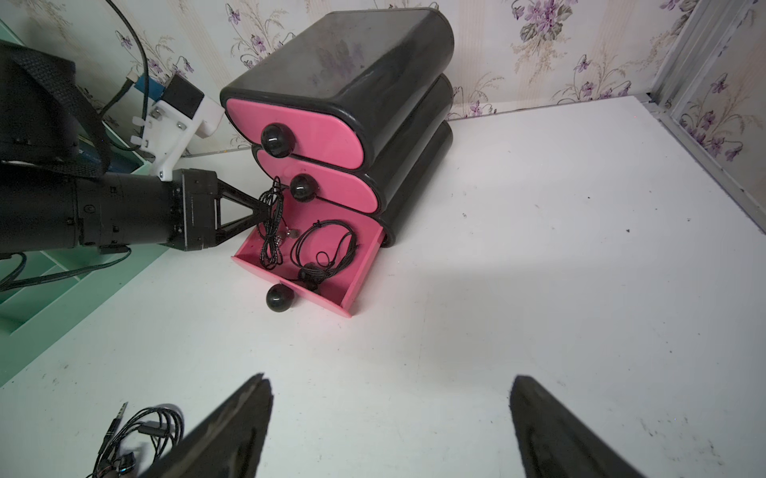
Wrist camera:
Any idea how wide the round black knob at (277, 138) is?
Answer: 3.1 centimeters
